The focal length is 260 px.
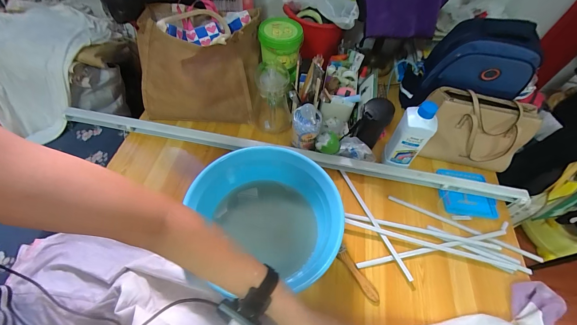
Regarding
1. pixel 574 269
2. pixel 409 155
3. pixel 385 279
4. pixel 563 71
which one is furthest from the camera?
pixel 574 269

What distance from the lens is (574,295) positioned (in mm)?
1302

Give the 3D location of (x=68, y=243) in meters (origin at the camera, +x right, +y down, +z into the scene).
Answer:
(-0.510, 0.188, 0.615)

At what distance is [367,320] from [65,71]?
3.586 feet

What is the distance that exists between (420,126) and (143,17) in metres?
0.79

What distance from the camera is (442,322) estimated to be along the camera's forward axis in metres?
0.59

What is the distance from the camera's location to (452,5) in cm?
95.0

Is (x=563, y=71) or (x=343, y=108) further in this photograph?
(x=563, y=71)

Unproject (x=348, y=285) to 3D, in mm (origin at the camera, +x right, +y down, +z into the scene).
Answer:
(138, 283, 611)

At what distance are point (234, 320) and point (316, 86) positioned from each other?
59.9 cm

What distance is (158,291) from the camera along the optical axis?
550 millimetres

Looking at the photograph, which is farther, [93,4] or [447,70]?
[93,4]

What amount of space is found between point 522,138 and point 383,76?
1.670 ft

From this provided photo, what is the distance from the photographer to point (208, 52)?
71.3 cm

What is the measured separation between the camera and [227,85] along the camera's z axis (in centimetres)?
79.7

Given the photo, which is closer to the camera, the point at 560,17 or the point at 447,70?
the point at 447,70

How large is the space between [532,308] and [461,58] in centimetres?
63.5

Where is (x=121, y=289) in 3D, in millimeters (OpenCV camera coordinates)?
(-321, 244, 508)

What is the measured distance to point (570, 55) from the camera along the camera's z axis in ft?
2.96

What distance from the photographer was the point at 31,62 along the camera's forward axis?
814 millimetres

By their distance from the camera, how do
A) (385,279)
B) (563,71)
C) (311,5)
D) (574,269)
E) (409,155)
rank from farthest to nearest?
(574,269) > (563,71) > (311,5) > (409,155) > (385,279)

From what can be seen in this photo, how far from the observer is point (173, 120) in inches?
33.48

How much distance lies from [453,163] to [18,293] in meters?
1.13
